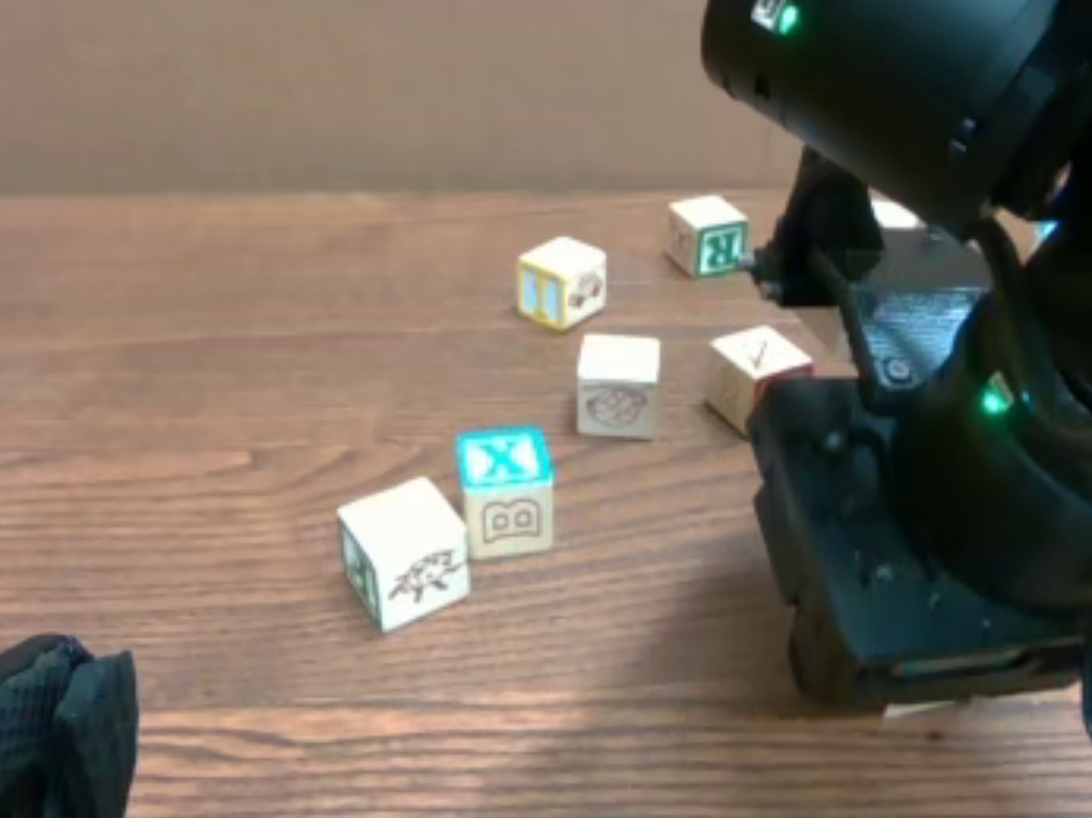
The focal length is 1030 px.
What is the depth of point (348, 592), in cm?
33.1
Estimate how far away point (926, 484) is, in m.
0.210
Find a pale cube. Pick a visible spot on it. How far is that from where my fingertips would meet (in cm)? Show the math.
Where the fingertips would meet: at (591, 698), depth ≈ 9.5 cm
Pale cube: at (617, 358), depth ≈ 40.1 cm
Ahead = object depth - fingertip depth = 40.1 - 9.5 = 30.6 cm
Right of the fingertips ≈ 0.7 cm
Down from the fingertips ≈ -2.5 cm
Distance = sqrt(ahead^2 + right^2 + down^2) = sqrt(30.6^2 + 0.7^2 + (-2.5)^2) = 30.7 cm
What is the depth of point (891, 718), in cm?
29.6
